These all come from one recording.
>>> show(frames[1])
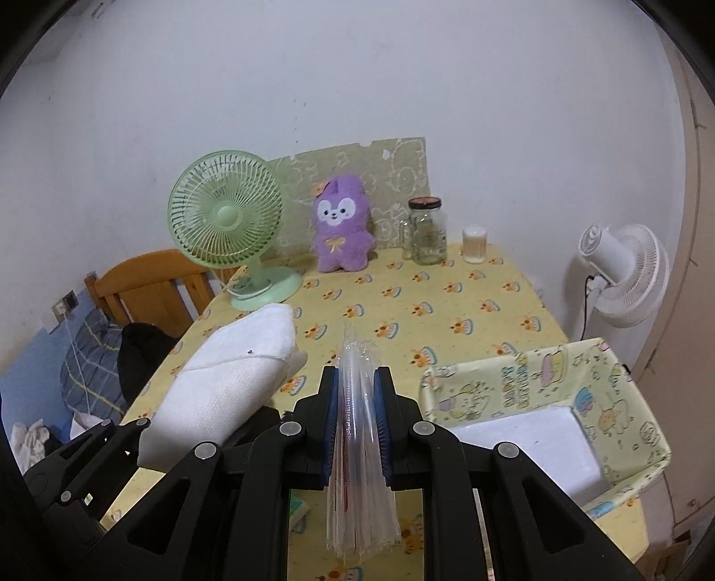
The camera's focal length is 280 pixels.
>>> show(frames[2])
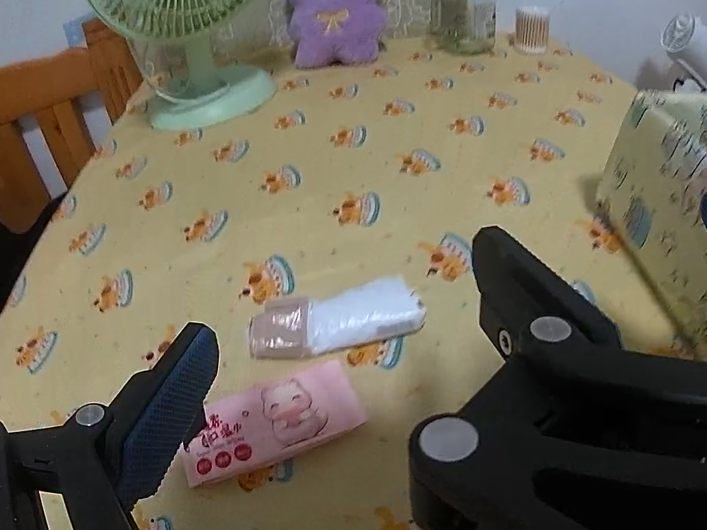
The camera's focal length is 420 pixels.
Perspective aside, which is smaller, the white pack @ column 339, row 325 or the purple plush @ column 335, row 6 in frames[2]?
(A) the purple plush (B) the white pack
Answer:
B
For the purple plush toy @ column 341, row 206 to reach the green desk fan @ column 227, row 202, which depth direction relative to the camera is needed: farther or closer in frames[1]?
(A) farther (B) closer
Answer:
B
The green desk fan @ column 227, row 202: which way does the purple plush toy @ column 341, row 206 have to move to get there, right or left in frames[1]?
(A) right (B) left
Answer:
B
